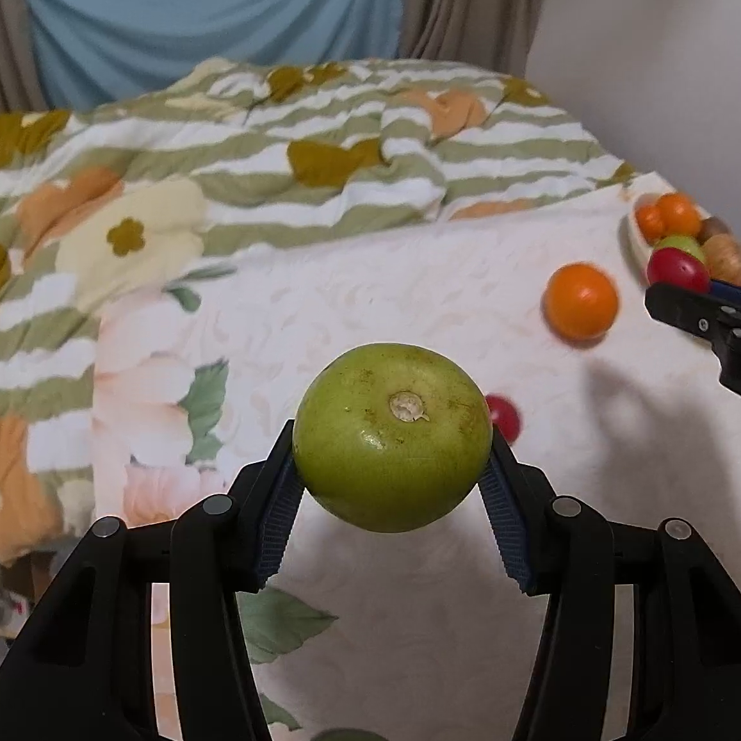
Of the small red fruit located at (512, 422) and the green fruit located at (390, 430), the more distant from the viewpoint is the small red fruit.
The estimated width of the green fruit located at (390, 430) is 0.05m.
